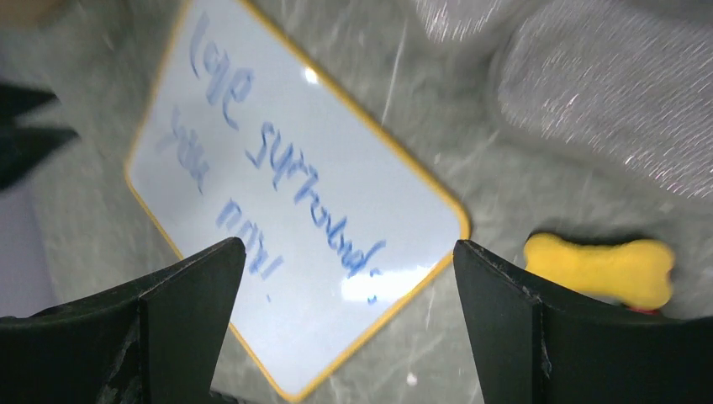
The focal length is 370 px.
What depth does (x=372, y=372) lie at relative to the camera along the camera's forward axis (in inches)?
12.57

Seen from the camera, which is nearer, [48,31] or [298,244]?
[298,244]

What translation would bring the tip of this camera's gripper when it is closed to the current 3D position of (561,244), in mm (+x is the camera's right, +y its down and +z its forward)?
(122, 7, 64)

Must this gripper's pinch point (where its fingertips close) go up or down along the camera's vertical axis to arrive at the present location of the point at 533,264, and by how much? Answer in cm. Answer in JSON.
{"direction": "down", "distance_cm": 2.1}

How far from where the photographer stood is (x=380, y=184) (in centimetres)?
28.2

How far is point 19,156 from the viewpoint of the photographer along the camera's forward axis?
32.2 centimetres

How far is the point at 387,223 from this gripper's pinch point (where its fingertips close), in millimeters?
137

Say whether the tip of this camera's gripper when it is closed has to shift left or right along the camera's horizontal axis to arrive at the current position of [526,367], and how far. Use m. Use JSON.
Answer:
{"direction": "right", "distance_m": 0.043}

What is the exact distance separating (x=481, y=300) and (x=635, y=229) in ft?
0.505

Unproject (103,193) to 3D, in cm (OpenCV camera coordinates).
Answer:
(-35.7, -1.0, 49.8)

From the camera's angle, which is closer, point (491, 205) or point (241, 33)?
point (491, 205)

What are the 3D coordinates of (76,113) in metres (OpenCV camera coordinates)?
(-0.397, -0.120, 0.499)

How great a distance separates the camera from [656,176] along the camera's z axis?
7.43 inches

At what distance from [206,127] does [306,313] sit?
211mm

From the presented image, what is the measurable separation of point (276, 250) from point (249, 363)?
0.148 metres

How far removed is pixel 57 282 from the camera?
624mm

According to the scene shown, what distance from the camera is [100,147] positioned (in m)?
0.482

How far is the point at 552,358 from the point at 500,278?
0.093 feet

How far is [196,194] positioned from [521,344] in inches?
14.96

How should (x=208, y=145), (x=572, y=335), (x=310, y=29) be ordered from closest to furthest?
1. (x=572, y=335)
2. (x=310, y=29)
3. (x=208, y=145)

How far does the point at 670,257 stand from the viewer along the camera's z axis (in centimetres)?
19.1

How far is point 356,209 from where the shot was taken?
297 millimetres

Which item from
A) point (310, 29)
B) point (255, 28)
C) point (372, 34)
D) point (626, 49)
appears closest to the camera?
point (626, 49)

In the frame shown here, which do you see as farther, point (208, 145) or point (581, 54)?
point (208, 145)

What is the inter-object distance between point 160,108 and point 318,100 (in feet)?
0.714

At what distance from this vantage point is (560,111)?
20.4cm

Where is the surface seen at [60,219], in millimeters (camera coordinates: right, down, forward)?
(-486, 30, 579)
